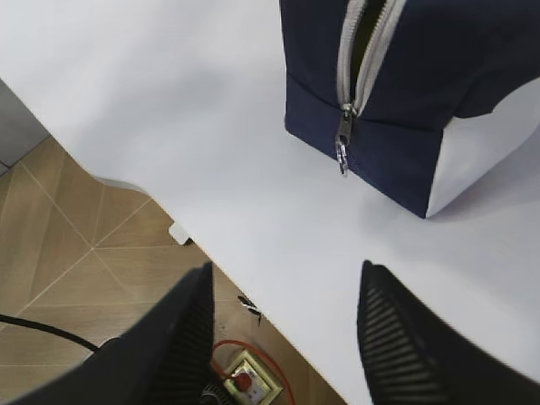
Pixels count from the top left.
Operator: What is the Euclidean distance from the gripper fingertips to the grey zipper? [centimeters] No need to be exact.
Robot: 13 cm
